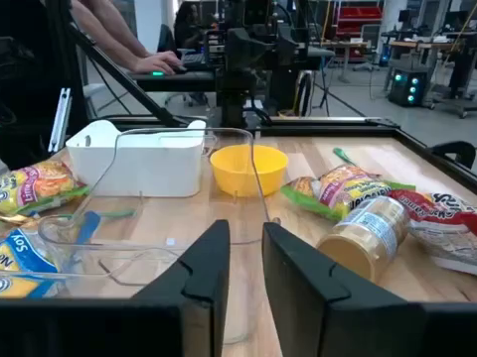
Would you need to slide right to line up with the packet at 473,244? yes
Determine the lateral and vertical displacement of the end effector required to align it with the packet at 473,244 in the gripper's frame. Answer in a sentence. The in-plane displacement from the gripper axis to the packet at 473,244 amounts to 22.2 centimetres right and 10.1 centimetres down.
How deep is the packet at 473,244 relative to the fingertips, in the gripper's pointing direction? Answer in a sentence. The approach depth from the fingertips to the packet at 473,244 is about 15.5 centimetres.
